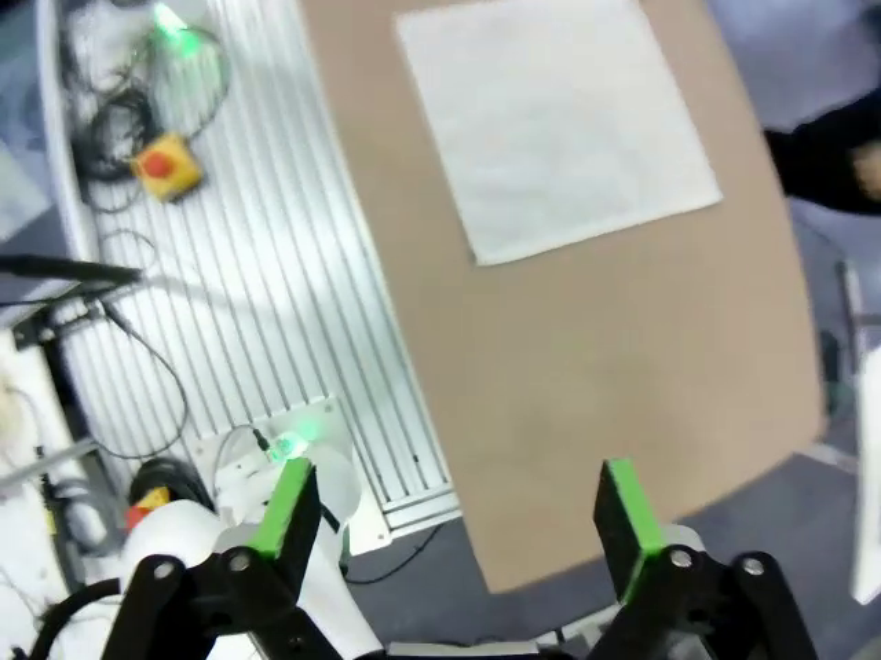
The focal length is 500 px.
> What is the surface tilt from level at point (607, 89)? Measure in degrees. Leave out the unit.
0
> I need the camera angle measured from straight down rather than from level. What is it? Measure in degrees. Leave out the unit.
6
